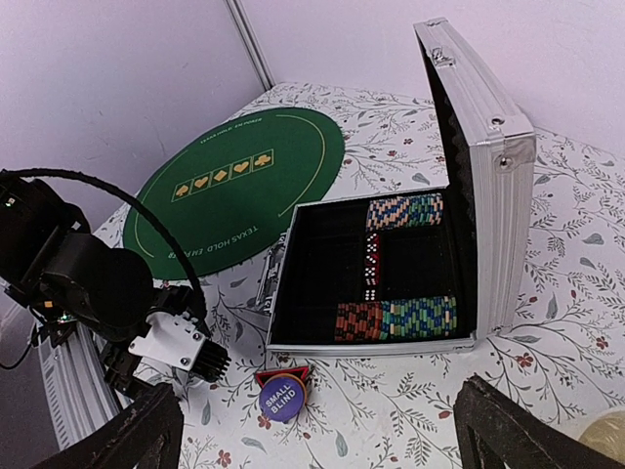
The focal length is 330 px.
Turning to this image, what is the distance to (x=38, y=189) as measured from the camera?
0.203m

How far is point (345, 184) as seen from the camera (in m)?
0.500

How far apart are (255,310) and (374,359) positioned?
16.0cm

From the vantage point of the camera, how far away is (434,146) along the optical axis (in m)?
0.499

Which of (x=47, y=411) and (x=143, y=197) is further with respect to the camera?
(x=143, y=197)

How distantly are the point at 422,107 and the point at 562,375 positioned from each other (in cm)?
50.9

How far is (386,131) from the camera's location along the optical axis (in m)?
0.561

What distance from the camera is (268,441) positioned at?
0.285 m

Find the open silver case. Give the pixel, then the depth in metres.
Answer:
(485, 185), 0.136 metres

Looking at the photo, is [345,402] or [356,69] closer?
[345,402]

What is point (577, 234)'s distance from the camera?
0.316 metres

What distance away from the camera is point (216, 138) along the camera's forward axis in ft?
2.482

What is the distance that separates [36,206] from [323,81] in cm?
71.0

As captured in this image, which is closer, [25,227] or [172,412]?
[172,412]

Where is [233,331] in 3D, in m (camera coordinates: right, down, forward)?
(-0.097, 0.121, 0.385)

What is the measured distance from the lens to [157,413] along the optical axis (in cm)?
8.1

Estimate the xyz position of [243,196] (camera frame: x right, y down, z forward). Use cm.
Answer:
(-12.0, -6.0, 55.6)

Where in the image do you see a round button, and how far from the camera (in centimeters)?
(281, 398), 29.6 centimeters

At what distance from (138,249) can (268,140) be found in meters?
0.337
